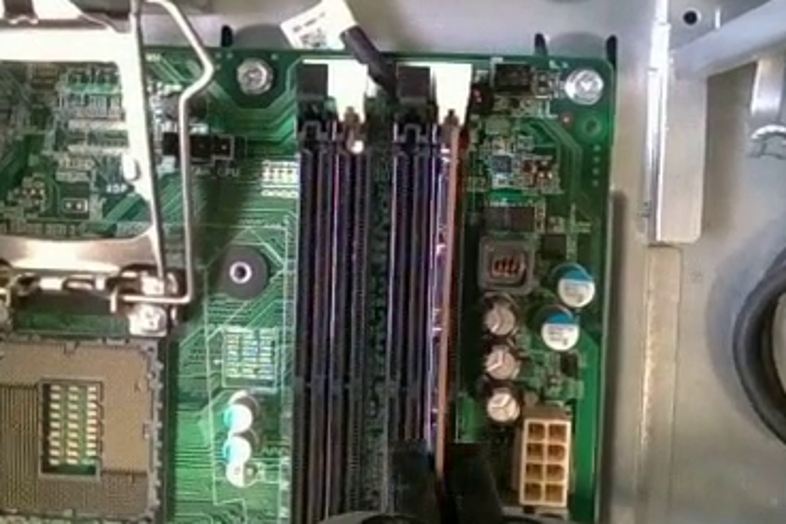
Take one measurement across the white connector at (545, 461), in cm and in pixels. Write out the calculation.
Real span: about 1.1 cm
Edges: (517, 460), (570, 463)
Span in the image = sqrt((570 - 517)^2 + (463 - 460)^2) = 53 px
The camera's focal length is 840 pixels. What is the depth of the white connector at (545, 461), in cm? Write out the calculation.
Depth = focal length * real span / span in the image = 840 * 1.1 / 53 = 17.4 cm
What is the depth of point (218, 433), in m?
0.190
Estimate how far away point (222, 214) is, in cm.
18.8
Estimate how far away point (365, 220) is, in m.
0.182
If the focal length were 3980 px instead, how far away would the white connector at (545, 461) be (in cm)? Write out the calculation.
Depth = focal length * real span / span in the image = 3980 * 1.1 / 53 = 82.6 cm
